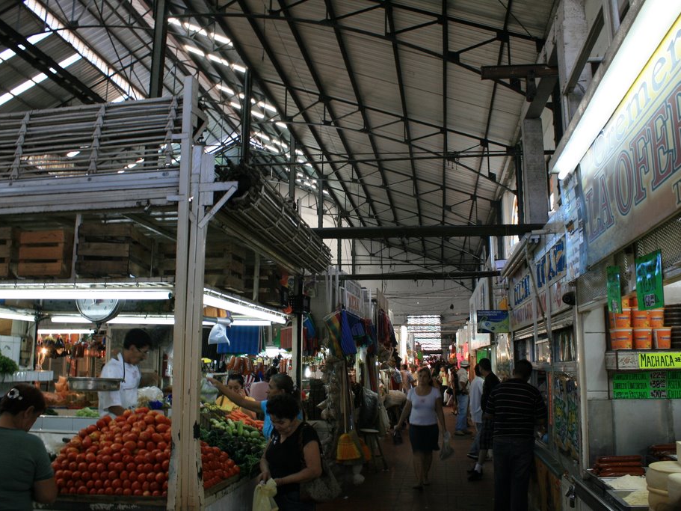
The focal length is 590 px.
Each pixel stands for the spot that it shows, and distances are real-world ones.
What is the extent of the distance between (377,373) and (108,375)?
315 inches

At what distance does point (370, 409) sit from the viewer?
356 inches

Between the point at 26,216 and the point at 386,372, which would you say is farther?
the point at 386,372

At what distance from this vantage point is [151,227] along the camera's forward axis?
15.0ft

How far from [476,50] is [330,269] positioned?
13.3ft

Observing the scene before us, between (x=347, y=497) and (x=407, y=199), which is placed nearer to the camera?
(x=347, y=497)

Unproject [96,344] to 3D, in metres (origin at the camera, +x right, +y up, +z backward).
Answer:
(-3.59, -1.31, -8.64)

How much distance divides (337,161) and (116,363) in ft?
22.4

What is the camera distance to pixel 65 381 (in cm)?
742

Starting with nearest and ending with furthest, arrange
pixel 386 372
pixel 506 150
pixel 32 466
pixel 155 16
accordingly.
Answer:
pixel 32 466, pixel 155 16, pixel 506 150, pixel 386 372

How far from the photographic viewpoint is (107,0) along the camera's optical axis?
1176cm

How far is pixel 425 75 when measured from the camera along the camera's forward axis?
10067 millimetres

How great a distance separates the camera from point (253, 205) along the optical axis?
13.8 feet

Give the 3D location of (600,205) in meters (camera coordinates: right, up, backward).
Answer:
(1.74, 0.33, -3.95)

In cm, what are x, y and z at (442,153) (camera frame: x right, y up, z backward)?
(213, 213, -1237)

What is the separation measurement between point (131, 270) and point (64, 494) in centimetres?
154

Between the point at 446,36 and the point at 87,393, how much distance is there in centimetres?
680

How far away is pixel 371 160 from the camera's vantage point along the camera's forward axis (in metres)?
11.2

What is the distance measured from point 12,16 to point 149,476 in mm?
11985

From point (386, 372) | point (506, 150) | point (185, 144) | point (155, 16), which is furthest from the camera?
point (386, 372)

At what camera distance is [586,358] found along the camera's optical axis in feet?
14.9

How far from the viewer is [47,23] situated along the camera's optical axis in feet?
41.6

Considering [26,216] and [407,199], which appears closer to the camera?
[26,216]
